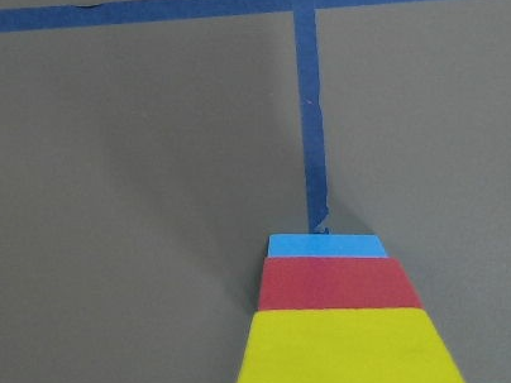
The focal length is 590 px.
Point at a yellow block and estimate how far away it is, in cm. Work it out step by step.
Pixel: (310, 358)
Edges: (244, 358), (450, 358)
Apparent size = 450 − 244 = 206 px
Real size ≈ 5.2 cm
Distance from the camera = focal length × real size ÷ apparent size = 590 × 5.2 ÷ 206 = 14.9 cm
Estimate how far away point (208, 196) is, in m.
0.271
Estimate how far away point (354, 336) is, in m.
0.158
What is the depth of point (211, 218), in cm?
27.2
